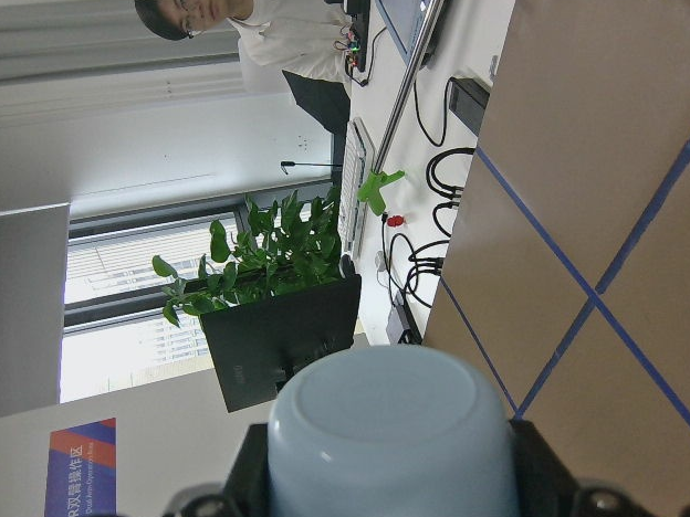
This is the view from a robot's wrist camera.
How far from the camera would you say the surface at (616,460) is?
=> 48.5 cm
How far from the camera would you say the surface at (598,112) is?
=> 42.0 cm
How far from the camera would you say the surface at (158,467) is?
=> 233.1 cm
